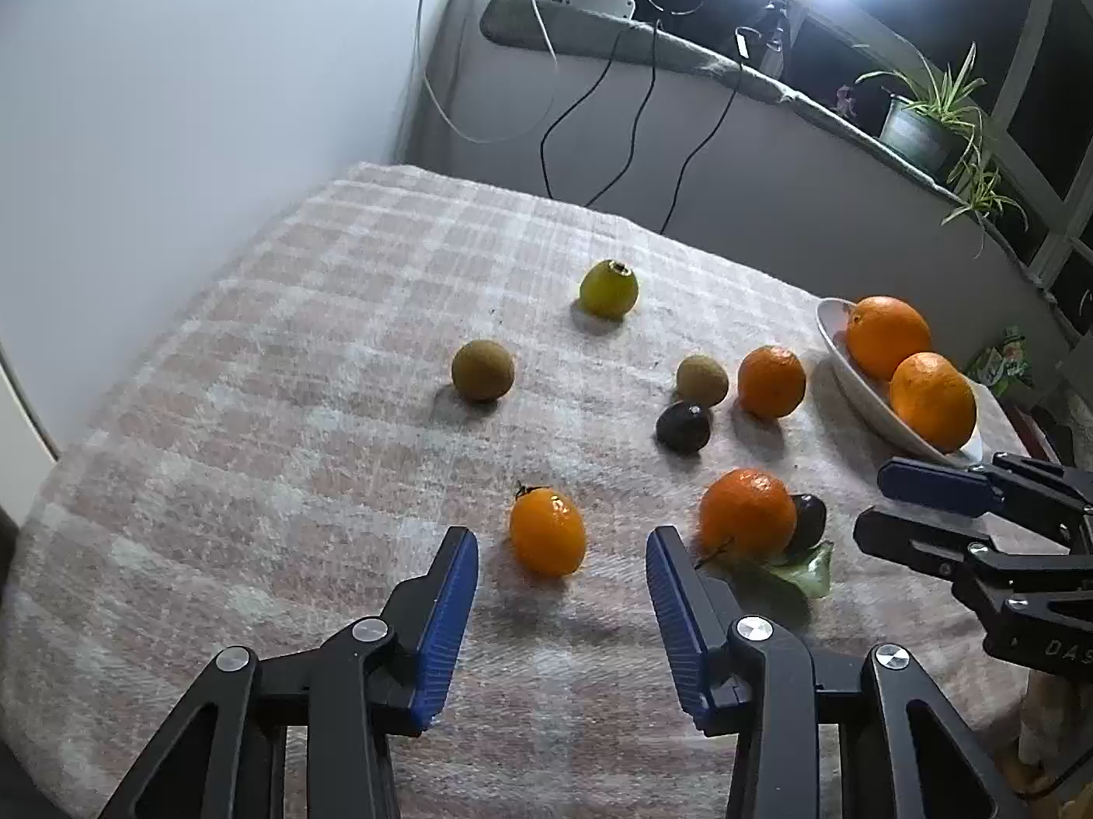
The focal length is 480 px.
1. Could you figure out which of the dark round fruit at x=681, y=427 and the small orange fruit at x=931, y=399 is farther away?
The small orange fruit
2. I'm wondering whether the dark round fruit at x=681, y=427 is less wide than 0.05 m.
Yes
